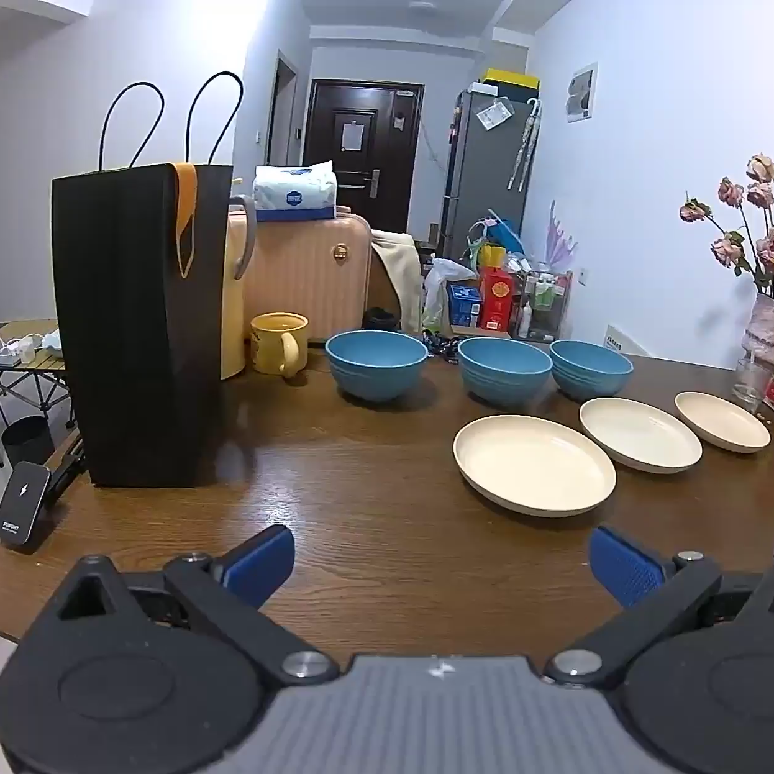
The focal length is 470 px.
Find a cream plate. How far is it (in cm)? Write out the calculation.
Pixel: (537, 466)
Edge pixels: (453, 448), (615, 484)
Size in pixels = sqrt((615 - 453)^2 + (484 - 448)^2) = 166 px
Real size ≈ 21.0 cm
Depth = focal length * real size / size in pixels = 470 * 21.0 / 166 = 59.5 cm
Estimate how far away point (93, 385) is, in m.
0.385
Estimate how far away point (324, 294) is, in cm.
80.2
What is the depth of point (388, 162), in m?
4.280
